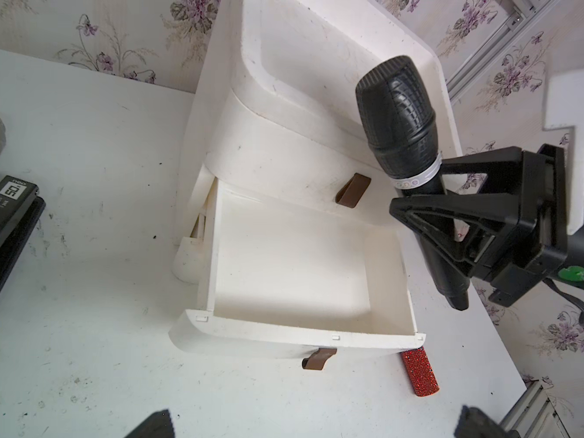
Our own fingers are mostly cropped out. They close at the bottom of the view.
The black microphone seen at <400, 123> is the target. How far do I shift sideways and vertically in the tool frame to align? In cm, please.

Right 5.1 cm / up 7.5 cm

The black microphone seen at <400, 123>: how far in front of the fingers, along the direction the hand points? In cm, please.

13.6 cm

